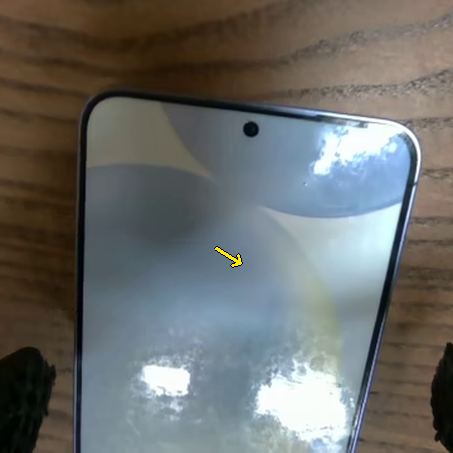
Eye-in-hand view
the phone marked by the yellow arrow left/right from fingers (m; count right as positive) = -0.001
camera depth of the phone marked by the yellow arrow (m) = 0.109
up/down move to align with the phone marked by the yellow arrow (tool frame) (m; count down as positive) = -0.016
